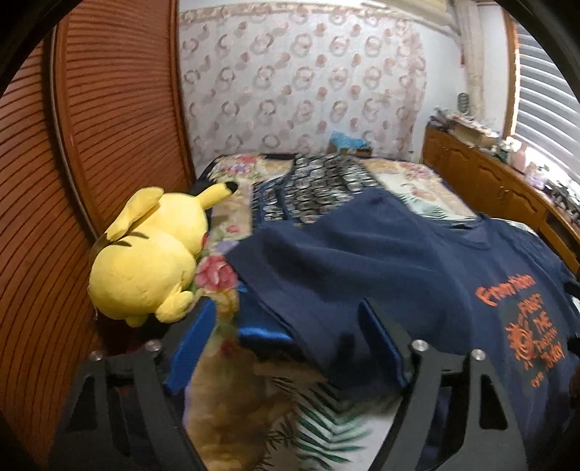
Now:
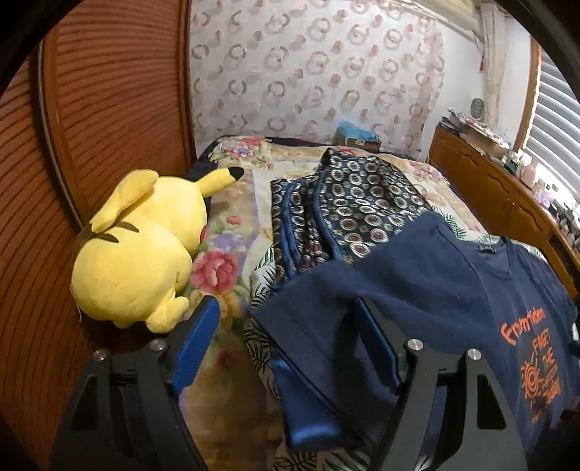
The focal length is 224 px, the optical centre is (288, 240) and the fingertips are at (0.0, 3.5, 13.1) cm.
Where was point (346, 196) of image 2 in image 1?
[307, 188]
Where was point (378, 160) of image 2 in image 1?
[341, 156]
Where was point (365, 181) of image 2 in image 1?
[325, 174]
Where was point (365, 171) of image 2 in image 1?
[326, 167]
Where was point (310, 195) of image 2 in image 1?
[279, 190]
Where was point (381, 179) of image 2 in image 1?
[339, 171]
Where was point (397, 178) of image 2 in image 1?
[354, 169]
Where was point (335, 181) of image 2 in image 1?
[298, 177]
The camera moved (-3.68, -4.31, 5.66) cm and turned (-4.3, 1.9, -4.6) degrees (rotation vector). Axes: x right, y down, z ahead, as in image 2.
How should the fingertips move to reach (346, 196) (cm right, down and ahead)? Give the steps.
Match in image 1: (307, 188)
Lens distortion: small
Without the rotation = (307, 188) rotated by (4.3, -1.9, 4.6) degrees = (305, 172)
Parallax in x = 305 - 346 = -41 px
Pixels from centre = 305 - 288 = 17 px
Depth = (focal length * move right - pixels from centre * move ahead) / parallax = (224 * (-3.68) - 17 * 5.66) / (-41) = (-824.32 - 96.22) / (-41) = -920.54 / (-41) = 22.5 cm
Right of the camera: about 6.0 cm
Down from the camera: about -4.6 cm
Offset = (right, down, depth) - fingertips = (6.0, -4.6, 22.5) - (0.0, 3.5, 13.1) = (6.0, -8.1, 9.4) cm
Between the fingers? no
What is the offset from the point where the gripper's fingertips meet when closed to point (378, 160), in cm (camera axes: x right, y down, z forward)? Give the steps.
Match in image 1: (341, 156)
Lens distortion: too large to triangulate
Depth: about 25.7 cm
Right of the camera: about 11.6 cm
Down from the camera: about -10.3 cm
Offset = (right, down, depth) - fingertips = (11.6, -10.3, 25.7) - (0.0, 3.5, 13.1) = (11.6, -13.8, 12.6) cm
Between the fingers? no
